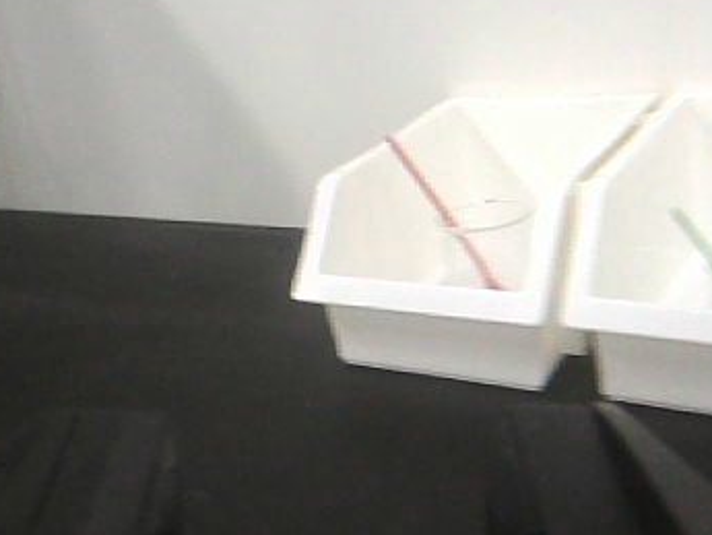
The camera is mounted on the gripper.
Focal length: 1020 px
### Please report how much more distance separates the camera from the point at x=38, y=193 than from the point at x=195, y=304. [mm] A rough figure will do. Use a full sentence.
Depth-wise, the point at x=38, y=193 exceeds the point at x=195, y=304 by 272 millimetres.

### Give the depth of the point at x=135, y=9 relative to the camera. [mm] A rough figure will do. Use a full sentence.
Seen from the camera, the point at x=135, y=9 lies at a depth of 856 millimetres.

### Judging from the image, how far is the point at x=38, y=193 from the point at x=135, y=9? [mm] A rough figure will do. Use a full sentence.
The distance from the point at x=38, y=193 to the point at x=135, y=9 is 246 millimetres.

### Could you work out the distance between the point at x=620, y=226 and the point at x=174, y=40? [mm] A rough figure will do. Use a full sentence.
The vector from the point at x=620, y=226 to the point at x=174, y=40 has a length of 460 millimetres.

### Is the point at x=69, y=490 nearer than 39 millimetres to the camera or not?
no

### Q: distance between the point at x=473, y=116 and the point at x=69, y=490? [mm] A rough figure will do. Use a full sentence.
The distance of the point at x=473, y=116 from the point at x=69, y=490 is about 654 millimetres.

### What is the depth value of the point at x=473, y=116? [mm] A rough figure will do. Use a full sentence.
From the viewpoint of this photo, the point at x=473, y=116 is 726 millimetres away.

